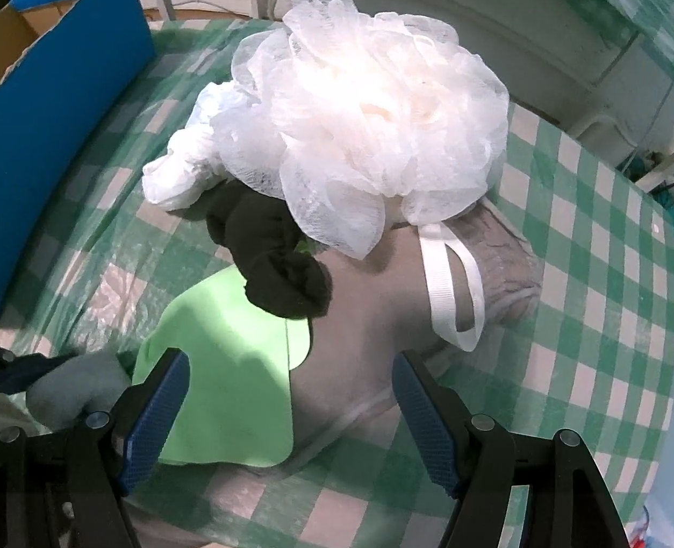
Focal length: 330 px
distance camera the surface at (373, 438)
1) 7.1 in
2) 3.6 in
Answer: 1
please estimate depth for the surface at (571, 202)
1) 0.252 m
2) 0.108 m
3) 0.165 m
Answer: 1
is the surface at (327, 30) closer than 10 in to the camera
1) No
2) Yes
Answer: 2
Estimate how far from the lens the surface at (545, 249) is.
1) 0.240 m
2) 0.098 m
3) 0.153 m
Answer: 1
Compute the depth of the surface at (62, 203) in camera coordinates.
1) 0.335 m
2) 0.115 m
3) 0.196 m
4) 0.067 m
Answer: 3
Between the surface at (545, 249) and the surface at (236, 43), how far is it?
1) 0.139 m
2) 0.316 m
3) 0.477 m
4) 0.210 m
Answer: 2
